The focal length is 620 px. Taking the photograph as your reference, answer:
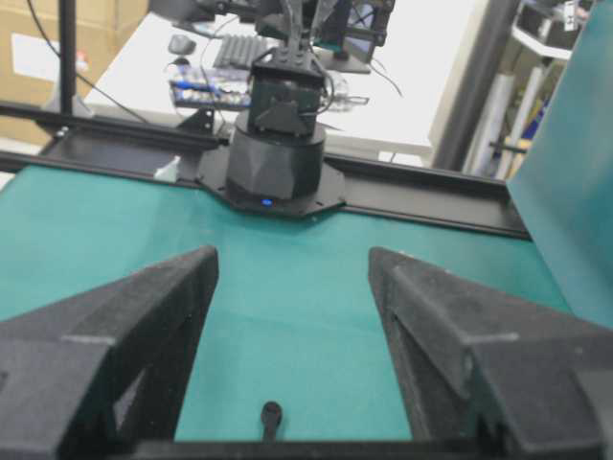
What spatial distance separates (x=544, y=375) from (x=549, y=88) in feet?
8.98

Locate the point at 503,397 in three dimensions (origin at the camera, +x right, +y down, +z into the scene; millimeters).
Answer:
(26, 21, 81)

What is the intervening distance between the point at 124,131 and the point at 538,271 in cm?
62.1

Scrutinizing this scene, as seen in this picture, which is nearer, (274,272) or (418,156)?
(274,272)

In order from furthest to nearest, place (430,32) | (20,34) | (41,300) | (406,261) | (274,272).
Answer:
1. (430,32)
2. (20,34)
3. (274,272)
4. (41,300)
5. (406,261)

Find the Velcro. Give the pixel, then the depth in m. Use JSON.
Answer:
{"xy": [270, 421], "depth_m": 0.497}

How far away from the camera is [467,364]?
9.2cm

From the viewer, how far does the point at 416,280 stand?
0.394 feet

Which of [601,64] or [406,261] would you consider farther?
[601,64]

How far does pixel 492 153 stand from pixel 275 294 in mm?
2387

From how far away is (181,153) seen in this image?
912mm

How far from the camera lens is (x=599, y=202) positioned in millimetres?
720

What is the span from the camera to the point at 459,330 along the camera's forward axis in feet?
0.31

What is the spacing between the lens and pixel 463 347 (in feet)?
0.31

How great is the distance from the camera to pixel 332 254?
0.74m

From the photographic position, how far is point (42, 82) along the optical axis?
2.29 meters

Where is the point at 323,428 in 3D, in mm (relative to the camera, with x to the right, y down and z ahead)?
(17, 157, 510)

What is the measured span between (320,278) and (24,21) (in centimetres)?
197.2
